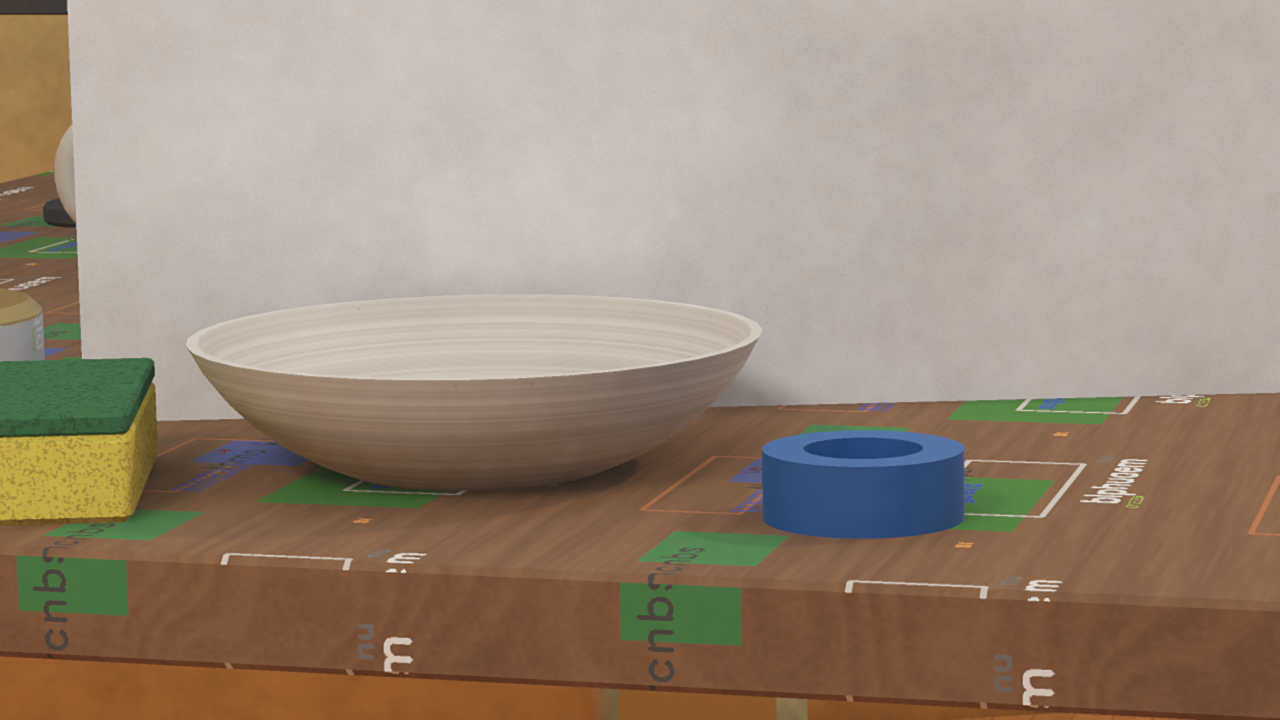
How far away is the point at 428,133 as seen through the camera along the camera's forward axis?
1.10m

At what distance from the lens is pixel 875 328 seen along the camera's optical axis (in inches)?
44.01

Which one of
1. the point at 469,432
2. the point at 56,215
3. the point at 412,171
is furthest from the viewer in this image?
the point at 56,215

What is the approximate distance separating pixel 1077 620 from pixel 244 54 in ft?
1.22

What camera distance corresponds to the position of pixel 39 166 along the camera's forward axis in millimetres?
3640

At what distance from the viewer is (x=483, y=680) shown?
2.928 feet

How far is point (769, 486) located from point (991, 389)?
8.24 inches

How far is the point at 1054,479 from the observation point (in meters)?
0.99

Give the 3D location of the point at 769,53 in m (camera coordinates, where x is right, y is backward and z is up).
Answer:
(0.041, -1.103, 0.096)

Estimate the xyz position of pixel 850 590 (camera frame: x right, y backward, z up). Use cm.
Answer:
(5.2, -86.2, -5.6)

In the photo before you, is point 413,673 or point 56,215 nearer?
point 413,673

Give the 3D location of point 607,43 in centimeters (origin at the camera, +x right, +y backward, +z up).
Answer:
(-1.0, -109.9, 9.9)

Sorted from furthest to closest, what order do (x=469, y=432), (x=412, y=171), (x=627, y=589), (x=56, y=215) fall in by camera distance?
(x=56, y=215)
(x=412, y=171)
(x=469, y=432)
(x=627, y=589)

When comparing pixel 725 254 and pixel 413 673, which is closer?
pixel 413 673

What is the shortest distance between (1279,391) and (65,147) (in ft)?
1.80

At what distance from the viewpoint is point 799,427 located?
107.9 cm

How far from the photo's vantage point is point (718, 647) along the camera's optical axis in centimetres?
87.3

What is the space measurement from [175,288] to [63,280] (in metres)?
0.36

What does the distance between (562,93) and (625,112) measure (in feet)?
0.07

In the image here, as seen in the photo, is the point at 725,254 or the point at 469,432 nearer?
the point at 469,432

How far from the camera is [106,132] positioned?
109.5 centimetres

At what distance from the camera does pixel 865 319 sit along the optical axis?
1117 millimetres
